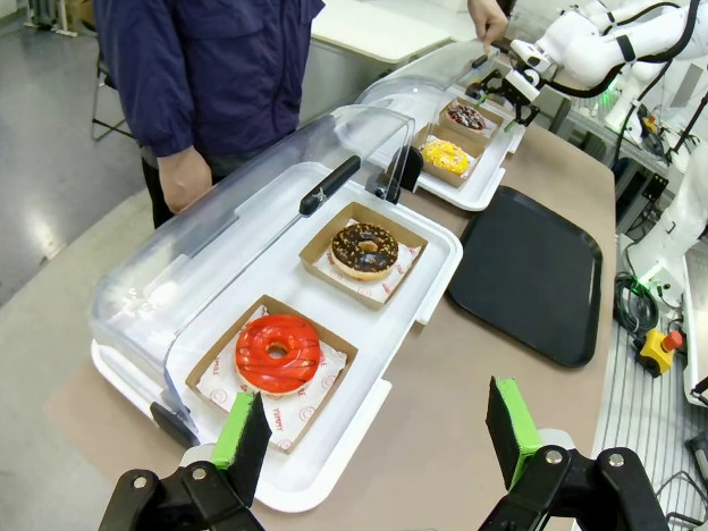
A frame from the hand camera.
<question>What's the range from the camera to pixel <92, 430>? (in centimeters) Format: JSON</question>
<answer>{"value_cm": 35.6}</answer>
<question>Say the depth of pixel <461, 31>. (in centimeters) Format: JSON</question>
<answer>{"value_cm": 167.6}</answer>
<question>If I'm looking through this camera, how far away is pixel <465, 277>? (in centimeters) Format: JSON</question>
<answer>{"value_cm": 59.9}</answer>
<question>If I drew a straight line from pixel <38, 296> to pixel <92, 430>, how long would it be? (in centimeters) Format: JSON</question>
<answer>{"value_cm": 137.5}</answer>
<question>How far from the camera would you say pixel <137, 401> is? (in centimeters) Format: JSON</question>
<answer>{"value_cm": 36.8}</answer>
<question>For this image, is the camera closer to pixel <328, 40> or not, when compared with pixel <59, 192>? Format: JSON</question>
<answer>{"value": true}</answer>
